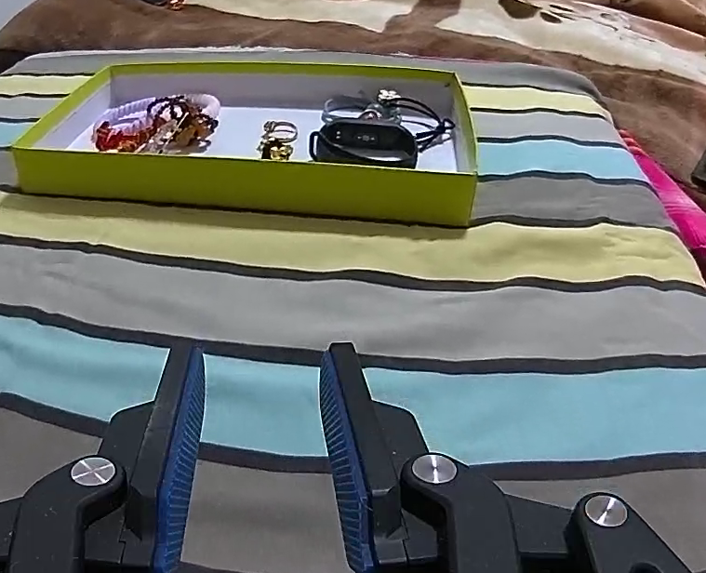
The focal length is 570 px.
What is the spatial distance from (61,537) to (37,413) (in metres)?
0.164

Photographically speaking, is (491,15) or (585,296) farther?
(491,15)

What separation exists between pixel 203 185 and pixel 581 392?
221mm

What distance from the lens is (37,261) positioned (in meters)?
0.272

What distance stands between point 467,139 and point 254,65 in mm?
180

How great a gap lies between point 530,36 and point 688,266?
613mm

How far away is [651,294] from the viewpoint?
0.876 feet

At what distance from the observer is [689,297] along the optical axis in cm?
26.7

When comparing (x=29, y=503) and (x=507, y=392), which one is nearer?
(x=29, y=503)

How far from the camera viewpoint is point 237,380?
22.5 cm

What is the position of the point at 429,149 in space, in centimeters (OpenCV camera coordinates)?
(5.2, -9.0, 37.3)

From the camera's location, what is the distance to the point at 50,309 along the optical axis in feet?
0.810

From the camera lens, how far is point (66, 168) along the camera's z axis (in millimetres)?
307

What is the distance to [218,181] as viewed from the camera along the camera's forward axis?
30.3 centimetres

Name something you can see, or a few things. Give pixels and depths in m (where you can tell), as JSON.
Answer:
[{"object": "black watch band", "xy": [366, 143]}, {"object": "shallow lime-green tray", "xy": [244, 188], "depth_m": 0.305}]

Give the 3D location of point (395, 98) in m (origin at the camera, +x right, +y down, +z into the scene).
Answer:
(0.034, -0.135, 0.400)

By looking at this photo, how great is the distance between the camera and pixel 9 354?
0.730ft

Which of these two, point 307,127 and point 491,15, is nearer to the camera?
point 307,127
